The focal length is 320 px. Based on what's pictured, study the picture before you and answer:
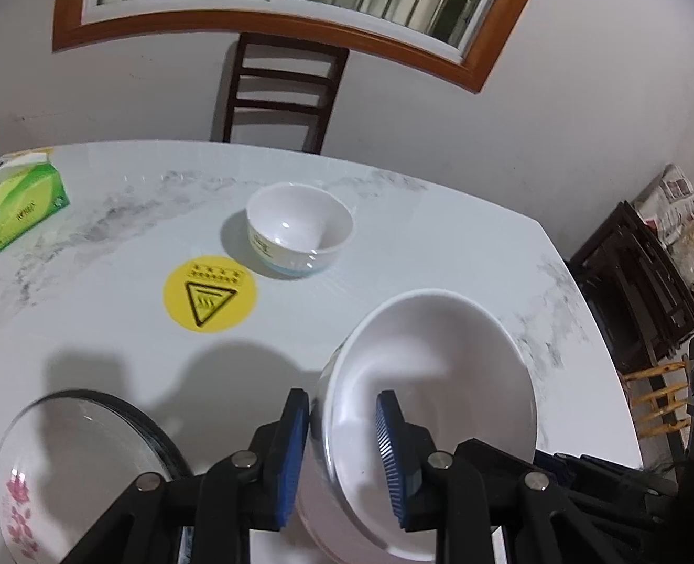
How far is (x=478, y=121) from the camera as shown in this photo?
1.10 meters

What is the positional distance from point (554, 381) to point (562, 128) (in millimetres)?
1352

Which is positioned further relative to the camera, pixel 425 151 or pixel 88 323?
pixel 425 151

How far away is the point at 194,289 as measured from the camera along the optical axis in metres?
0.31

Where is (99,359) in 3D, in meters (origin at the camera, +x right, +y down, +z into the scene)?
(-0.228, 0.065, 0.225)

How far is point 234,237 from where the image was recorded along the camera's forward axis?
0.37 m

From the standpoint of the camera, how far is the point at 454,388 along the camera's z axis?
0.548 ft

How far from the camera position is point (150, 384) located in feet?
0.75

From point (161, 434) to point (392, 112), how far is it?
1165 millimetres

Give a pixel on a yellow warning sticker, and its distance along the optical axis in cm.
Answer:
[212,291], 31.1 cm

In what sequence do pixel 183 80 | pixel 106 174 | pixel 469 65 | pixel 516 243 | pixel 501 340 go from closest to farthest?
pixel 501 340 → pixel 106 174 → pixel 516 243 → pixel 183 80 → pixel 469 65

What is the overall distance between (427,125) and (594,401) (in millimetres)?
1070

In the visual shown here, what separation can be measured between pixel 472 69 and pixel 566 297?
0.90 metres

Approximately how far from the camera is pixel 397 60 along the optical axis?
2.901 feet

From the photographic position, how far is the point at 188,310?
289 mm

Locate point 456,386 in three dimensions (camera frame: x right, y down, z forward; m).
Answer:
(0.062, 0.058, 0.166)

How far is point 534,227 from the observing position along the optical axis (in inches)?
26.91
